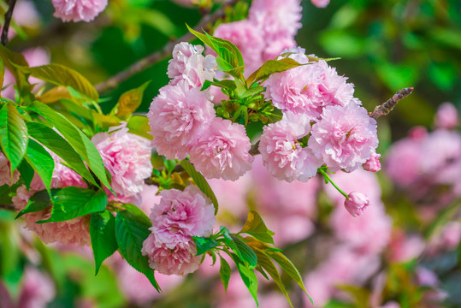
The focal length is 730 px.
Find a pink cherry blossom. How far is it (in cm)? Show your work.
Location: (309, 88)
Opposite edges: (267, 87), (353, 89)
Size in the image = sqrt((353 - 267)^2 + (89 - 87)^2) = 86 px
True size ≈ 6.2 cm
Depth = focal length * true size / size in the image = 730 * 6.2 / 86 = 52.6 cm
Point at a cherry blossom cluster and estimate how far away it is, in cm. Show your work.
Location: (123, 182)
Opposite edges: (26, 223), (149, 146)
Size in the image = sqrt((149 - 26)^2 + (223 - 146)^2) = 145 px
True size ≈ 11.1 cm
Depth = focal length * true size / size in the image = 730 * 11.1 / 145 = 55.9 cm
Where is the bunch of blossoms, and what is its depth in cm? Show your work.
Location: (317, 126)
Opposite edges: (281, 54), (360, 213)
Size in the image = sqrt((360 - 281)^2 + (213 - 54)^2) = 178 px
True size ≈ 12.5 cm
Depth = focal length * true size / size in the image = 730 * 12.5 / 178 = 51.3 cm
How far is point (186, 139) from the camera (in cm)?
51.4
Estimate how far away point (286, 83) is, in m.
0.51
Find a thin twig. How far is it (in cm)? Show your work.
Location: (390, 103)
Opposite edges: (372, 117), (412, 87)
Size in the image = sqrt((412 - 372)^2 + (117 - 87)^2) = 50 px
True size ≈ 3.6 cm
Depth = focal length * true size / size in the image = 730 * 3.6 / 50 = 52.6 cm
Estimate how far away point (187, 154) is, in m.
0.53
